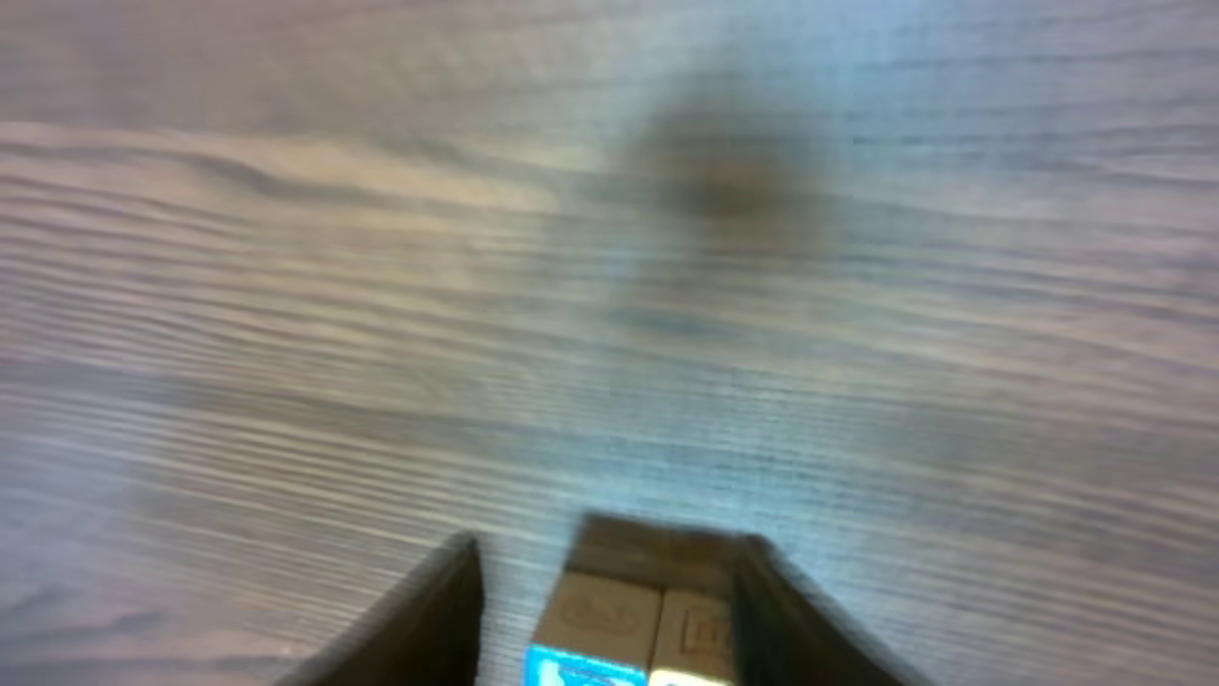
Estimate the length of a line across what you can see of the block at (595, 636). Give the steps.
Actual size: about 2.9 cm
Opposite edges: (537, 626), (651, 646)
Size in the image = sqrt((651 - 537)^2 + (646 - 626)^2) = 116 px
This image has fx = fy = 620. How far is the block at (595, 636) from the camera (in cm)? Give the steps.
Distance = focal length * actual size / size in the image = 620 * 2.9 / 116 = 15.5 cm
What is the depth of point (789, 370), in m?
0.15
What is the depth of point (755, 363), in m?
0.15
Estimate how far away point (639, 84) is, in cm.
13.9
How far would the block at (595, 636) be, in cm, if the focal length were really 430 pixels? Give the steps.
Distance = focal length * actual size / size in the image = 430 * 2.9 / 116 = 10.8 cm
